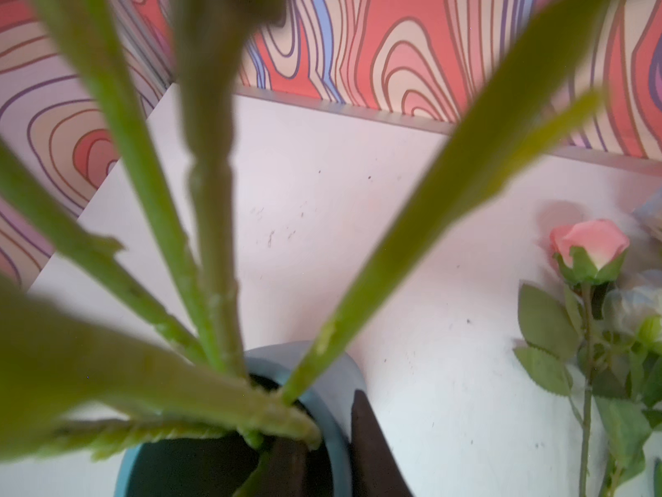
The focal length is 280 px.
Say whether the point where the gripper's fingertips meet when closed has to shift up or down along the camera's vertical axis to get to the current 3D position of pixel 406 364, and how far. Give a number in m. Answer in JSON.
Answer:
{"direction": "down", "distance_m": 0.059}

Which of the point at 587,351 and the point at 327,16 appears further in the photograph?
the point at 327,16

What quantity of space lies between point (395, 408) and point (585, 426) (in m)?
0.16

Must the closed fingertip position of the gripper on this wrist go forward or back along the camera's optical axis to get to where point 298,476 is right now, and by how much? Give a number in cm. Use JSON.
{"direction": "back", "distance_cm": 3.5}

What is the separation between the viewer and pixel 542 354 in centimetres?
25.8

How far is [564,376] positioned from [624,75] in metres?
0.29

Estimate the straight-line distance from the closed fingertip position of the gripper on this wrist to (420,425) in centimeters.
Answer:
21.6

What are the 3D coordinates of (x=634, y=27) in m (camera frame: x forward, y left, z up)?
(0.262, -0.283, 0.191)

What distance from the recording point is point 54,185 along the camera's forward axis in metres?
0.43

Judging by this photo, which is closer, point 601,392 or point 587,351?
point 601,392

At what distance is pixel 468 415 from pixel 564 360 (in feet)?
0.32

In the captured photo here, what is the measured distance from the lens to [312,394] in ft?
0.27

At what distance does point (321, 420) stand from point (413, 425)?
0.763ft

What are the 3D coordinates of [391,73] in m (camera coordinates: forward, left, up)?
(0.383, -0.082, 0.224)

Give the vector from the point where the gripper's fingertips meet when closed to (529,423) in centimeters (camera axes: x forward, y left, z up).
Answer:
(15.9, -18.1, -9.7)

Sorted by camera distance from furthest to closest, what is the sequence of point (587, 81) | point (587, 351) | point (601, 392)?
point (587, 81)
point (587, 351)
point (601, 392)

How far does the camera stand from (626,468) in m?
0.22

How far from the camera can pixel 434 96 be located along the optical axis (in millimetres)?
387

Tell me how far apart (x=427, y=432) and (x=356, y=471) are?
236 millimetres

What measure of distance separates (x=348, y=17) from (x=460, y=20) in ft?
0.43

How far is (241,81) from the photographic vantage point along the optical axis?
49.4 centimetres

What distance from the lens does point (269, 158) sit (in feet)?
1.33

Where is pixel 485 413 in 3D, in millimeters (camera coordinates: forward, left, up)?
(261, -144, -144)

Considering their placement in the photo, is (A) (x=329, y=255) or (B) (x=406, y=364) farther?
(A) (x=329, y=255)

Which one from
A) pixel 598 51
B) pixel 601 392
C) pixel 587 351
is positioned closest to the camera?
pixel 601 392

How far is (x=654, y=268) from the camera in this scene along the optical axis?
11.19 inches

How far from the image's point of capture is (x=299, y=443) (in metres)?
0.07
